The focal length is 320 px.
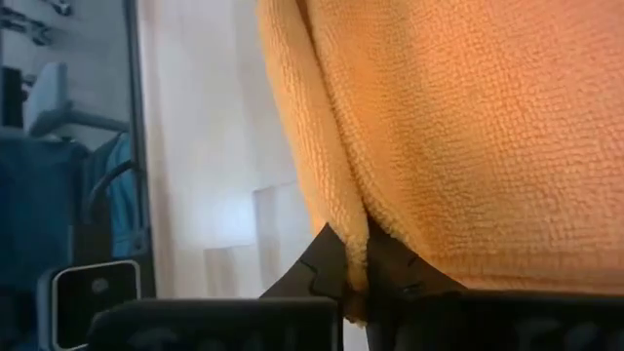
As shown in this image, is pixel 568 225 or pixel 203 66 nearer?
pixel 568 225

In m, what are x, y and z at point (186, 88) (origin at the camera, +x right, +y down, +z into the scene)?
(-0.071, -0.050, 0.178)

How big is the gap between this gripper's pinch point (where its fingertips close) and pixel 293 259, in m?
0.035

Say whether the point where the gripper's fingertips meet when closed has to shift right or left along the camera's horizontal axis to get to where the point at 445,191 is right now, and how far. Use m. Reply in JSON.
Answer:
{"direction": "right", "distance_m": 0.031}

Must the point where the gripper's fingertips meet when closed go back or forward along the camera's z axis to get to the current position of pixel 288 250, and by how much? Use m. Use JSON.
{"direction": "forward", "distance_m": 0.026}

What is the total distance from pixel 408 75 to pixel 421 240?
0.177 ft

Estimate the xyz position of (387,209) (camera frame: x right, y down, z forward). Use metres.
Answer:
(0.022, 0.009, 0.092)

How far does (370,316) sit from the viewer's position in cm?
7.7

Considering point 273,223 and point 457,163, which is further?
point 273,223

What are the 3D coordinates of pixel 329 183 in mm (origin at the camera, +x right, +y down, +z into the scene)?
(5, 2, 92)

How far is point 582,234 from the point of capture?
8.2 cm

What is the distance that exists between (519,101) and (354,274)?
6.7 centimetres

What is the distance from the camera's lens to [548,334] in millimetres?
36

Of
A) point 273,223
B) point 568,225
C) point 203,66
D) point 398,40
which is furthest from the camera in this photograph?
point 203,66

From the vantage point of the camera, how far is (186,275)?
175mm

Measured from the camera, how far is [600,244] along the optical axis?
0.266 feet

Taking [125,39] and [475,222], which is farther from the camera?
[125,39]

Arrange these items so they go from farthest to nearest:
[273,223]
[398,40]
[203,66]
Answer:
[203,66]
[273,223]
[398,40]

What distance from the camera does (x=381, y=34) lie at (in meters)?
0.109

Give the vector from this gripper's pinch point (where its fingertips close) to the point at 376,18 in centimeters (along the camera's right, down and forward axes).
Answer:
(1.2, -7.4, 0.0)

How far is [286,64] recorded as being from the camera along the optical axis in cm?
10.2

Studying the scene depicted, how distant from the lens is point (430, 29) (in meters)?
0.102

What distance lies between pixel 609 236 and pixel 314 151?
0.080 metres

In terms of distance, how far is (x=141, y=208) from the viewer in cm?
20.2

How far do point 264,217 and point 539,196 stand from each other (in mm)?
102

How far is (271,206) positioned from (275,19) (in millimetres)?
75

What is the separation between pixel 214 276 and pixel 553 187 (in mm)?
147
